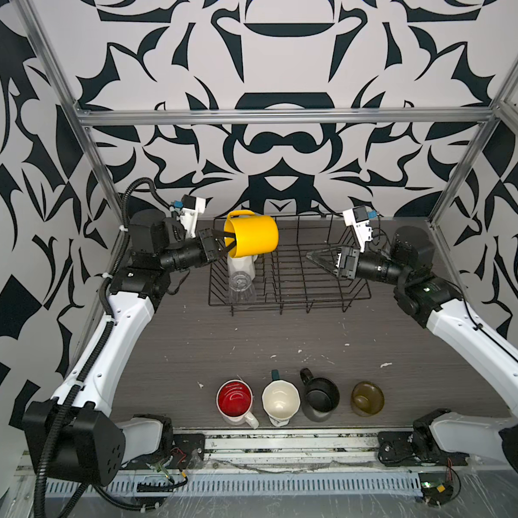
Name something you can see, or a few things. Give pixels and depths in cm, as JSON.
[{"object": "red and white mug", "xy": [234, 397], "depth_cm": 81.5}, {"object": "white slotted cable duct", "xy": [344, 482], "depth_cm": 71.8}, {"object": "aluminium frame", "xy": [497, 111], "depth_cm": 91.8}, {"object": "cream mug green handle", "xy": [281, 400], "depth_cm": 81.0}, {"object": "olive green glass cup", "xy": [367, 397], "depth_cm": 82.2}, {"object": "black mug", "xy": [322, 394], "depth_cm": 83.0}]
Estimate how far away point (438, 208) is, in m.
1.217
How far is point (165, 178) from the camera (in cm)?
114.2
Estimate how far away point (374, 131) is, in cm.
101.5
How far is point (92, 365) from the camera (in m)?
0.435
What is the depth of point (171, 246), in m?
0.629
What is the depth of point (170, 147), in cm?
105.0
